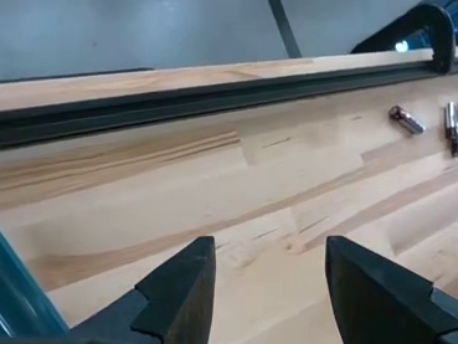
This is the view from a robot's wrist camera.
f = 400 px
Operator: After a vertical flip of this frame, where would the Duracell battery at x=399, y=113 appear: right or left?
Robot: right
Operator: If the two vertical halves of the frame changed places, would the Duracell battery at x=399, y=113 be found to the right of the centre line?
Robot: no
